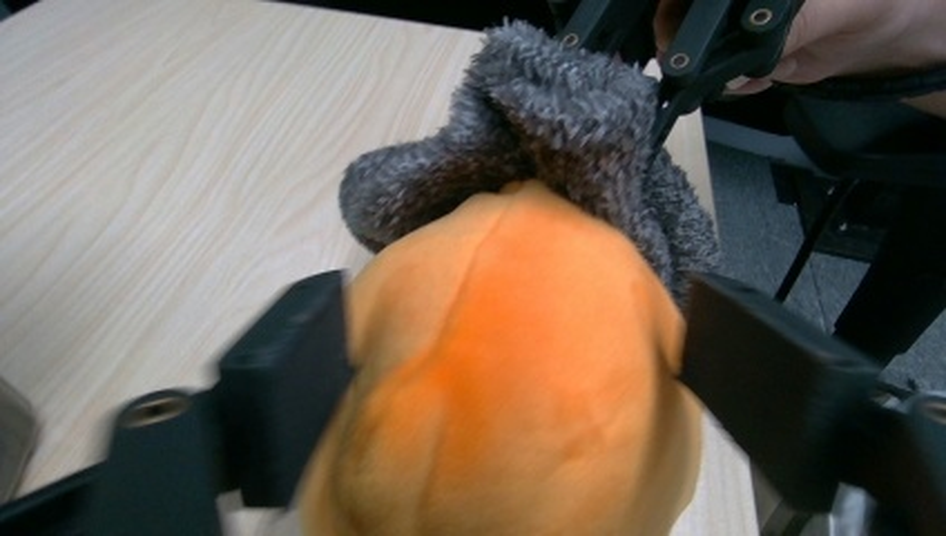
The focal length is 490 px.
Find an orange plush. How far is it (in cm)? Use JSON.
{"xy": [514, 429], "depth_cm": 8.6}
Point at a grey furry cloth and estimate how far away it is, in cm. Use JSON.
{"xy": [554, 108], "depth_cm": 11.0}
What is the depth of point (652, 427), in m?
0.08
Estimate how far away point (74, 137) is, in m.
0.33
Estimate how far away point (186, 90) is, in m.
0.37
